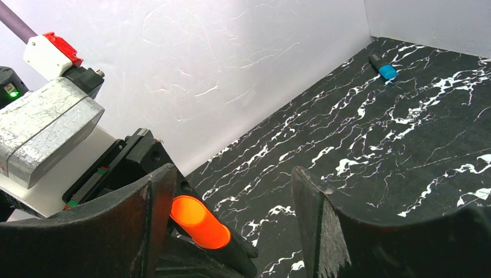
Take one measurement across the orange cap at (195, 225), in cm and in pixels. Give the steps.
Actual span ≈ 1.7 cm
Opposite edges: (188, 233), (209, 212)
Span in pixels = sqrt((209 - 188)^2 + (233 - 212)^2) = 30 px
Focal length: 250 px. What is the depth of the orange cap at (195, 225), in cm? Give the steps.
Depth = focal length * actual span / span in pixels = 250 * 1.7 / 30 = 14.2 cm
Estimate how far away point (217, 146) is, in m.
0.665
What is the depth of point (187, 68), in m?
0.555
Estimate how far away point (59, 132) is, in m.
0.104
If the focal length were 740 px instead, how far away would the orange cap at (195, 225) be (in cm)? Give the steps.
Depth = focal length * actual span / span in pixels = 740 * 1.7 / 30 = 41.9 cm
